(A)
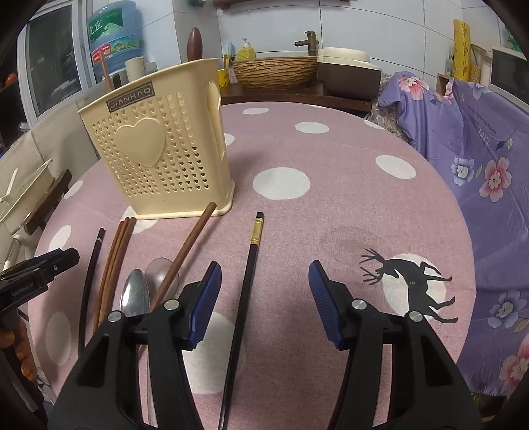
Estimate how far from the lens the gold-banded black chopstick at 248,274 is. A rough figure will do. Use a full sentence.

The distance from the camera to the gold-banded black chopstick at 248,274 is 16 centimetres.

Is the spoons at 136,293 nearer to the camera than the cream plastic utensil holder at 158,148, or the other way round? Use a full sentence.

Looking at the cream plastic utensil holder at 158,148 and the spoons at 136,293, what sits nearer the lens is the spoons.

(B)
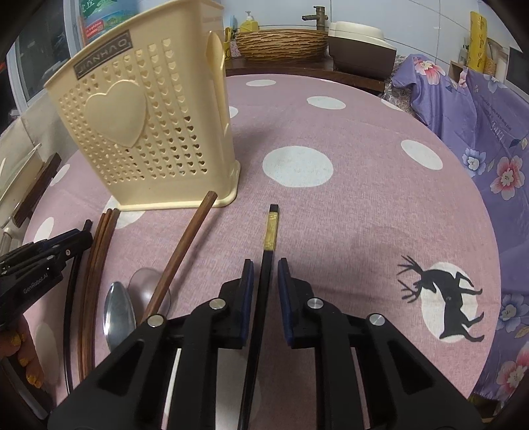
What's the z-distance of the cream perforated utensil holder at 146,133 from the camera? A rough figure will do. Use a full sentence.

From the lens, the cream perforated utensil holder at 146,133 is about 11 centimetres away.

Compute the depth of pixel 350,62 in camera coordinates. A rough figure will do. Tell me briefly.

The depth of pixel 350,62 is 46 centimetres.

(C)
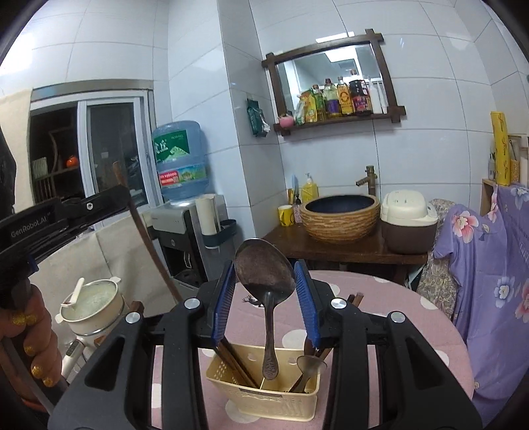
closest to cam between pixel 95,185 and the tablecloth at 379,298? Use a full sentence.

Between pixel 95,185 and the tablecloth at 379,298, the one that comes first in depth is the tablecloth at 379,298.

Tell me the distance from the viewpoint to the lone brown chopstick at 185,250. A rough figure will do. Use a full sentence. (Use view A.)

The camera sees the lone brown chopstick at 185,250 at a depth of 16 centimetres.

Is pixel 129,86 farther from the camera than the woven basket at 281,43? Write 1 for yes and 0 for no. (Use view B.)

0

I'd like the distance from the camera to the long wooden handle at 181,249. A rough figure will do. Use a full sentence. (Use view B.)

From where the picture was taken, the long wooden handle at 181,249 is about 12 centimetres away.

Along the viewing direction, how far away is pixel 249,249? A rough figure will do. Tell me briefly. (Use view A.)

The z-distance from the camera to pixel 249,249 is 18 centimetres.

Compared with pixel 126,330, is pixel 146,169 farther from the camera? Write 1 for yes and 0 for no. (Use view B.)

1

